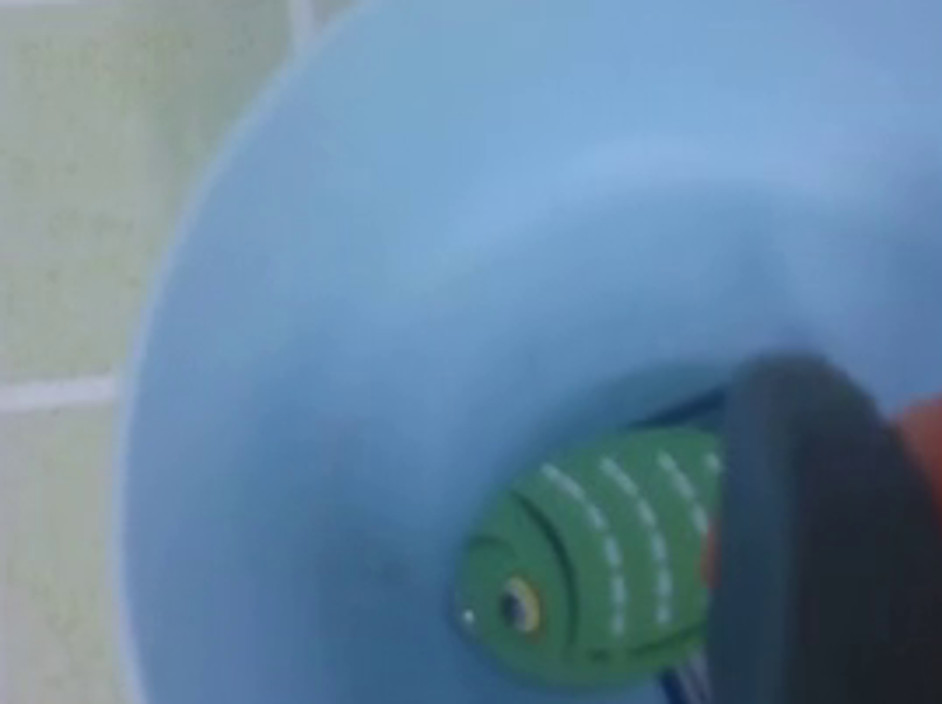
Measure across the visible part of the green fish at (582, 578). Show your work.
Actual span ≈ 2.4 cm
Edges: (572, 688), (596, 441)
Span in the image = sqrt((596 - 572)^2 + (688 - 441)^2) = 248 px
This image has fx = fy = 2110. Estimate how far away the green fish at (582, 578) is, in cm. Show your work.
Depth = focal length * actual span / span in the image = 2110 * 2.4 / 248 = 20.4 cm
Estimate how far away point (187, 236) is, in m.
0.19
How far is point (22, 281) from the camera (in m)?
0.24
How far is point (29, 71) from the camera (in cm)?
24.6
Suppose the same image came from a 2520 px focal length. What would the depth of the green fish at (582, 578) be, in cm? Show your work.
Depth = focal length * actual span / span in the image = 2520 * 2.4 / 248 = 24.4 cm
